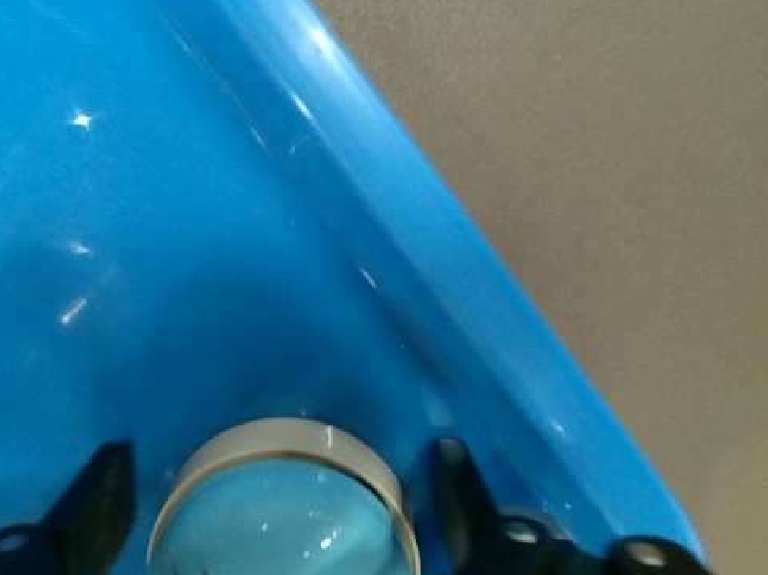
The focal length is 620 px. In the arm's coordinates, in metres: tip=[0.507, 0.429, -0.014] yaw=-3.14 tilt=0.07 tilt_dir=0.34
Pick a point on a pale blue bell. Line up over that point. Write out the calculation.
Pale blue bell: pixel (285, 534)
Where the gripper would land: (283, 460)
Gap right in the image ≈ 0.006 m
Gap up in the image ≈ 0.007 m, after correcting for the viewing angle (in raw pixels, the point is below the landing spot)
Image right, in the arm's axes = (cos(yaw), sin(yaw)) = (cos(-3.14), sin(-3.14)) = (-1.000, -0.002)
Image up, in the arm's axes = (-sin(yaw), cos(yaw)) = (0.002, -1.000)
Move = gap right × image right + gap up × image up = 0.006 × (-1.000, -0.002) + 0.007 × (0.002, -1.000) = (-0.006, -0.007) m
Target = tip + move = (0.507, 0.429) + (-0.006, -0.007) = (0.501, 0.422) m
Length of the move = √((-0.006)² + (-0.007)²) = 0.009 m
Lined up before moving (within 0.02 m)? 0.009 < 0.02, so yes
